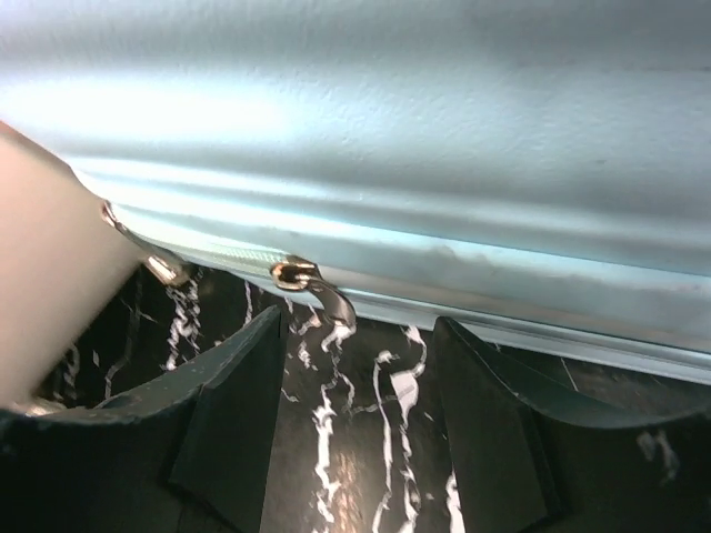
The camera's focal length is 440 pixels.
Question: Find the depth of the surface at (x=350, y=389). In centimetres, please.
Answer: It's 23.7 centimetres away.

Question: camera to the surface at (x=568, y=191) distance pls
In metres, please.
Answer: The depth is 0.064 metres.

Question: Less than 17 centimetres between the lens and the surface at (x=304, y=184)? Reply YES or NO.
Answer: YES

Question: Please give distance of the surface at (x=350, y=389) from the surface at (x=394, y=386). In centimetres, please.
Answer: 2.5 centimetres

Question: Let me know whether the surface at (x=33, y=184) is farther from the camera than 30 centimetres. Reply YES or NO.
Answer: NO

